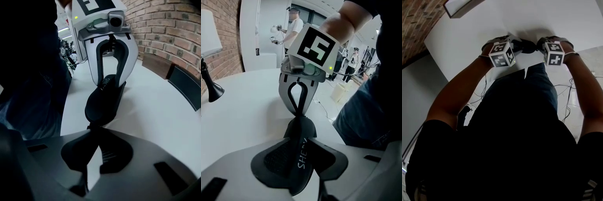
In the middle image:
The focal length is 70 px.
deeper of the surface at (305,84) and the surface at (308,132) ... the surface at (305,84)
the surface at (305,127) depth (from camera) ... 11.8 cm
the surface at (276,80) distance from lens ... 35.0 cm
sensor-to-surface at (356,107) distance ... 25.6 cm
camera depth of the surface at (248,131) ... 13.4 cm
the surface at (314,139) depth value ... 9.1 cm
